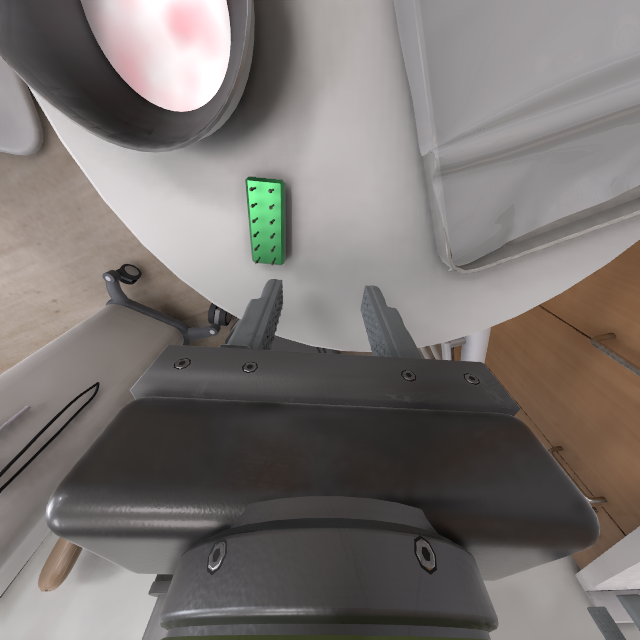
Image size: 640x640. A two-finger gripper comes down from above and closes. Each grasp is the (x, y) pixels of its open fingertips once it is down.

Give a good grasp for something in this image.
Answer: [[236, 220], [299, 226]]

